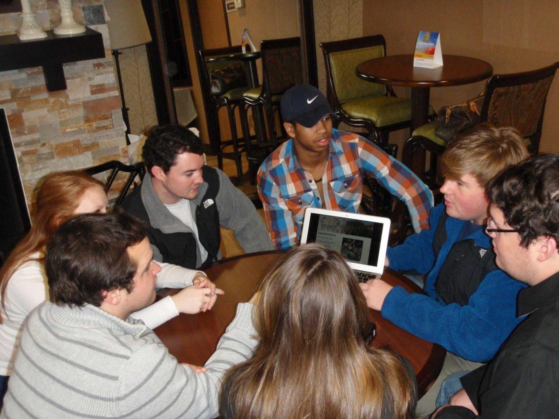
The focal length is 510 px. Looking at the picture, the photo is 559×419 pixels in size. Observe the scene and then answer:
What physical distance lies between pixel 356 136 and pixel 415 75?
1278mm

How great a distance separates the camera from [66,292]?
108 cm

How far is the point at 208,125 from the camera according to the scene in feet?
12.0

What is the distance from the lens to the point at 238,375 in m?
1.04

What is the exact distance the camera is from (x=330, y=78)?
12.3 feet

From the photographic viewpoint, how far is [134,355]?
41.1 inches

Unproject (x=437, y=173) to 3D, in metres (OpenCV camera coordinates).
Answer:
(1.22, -0.28, 3.95)

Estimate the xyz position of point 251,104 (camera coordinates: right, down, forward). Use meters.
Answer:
(-0.20, -0.75, 3.64)

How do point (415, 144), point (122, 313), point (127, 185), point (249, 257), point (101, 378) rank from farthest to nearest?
point (415, 144) → point (127, 185) → point (249, 257) → point (122, 313) → point (101, 378)

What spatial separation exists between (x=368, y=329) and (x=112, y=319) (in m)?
0.61

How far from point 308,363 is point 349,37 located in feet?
12.8

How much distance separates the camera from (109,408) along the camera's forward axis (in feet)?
3.33

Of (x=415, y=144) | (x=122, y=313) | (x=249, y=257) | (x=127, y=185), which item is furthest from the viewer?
(x=415, y=144)

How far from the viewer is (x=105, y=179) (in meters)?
2.81

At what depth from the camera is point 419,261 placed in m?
1.81

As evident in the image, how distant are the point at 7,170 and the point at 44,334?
132 cm

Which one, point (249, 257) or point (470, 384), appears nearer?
point (470, 384)

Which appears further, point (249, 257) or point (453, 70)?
point (453, 70)

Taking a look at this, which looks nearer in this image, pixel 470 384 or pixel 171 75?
pixel 470 384

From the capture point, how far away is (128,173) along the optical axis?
297 centimetres

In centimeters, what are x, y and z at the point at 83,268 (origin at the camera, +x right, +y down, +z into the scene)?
(-42, 13, 109)

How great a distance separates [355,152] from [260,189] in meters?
0.44

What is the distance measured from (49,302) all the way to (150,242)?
0.76 metres
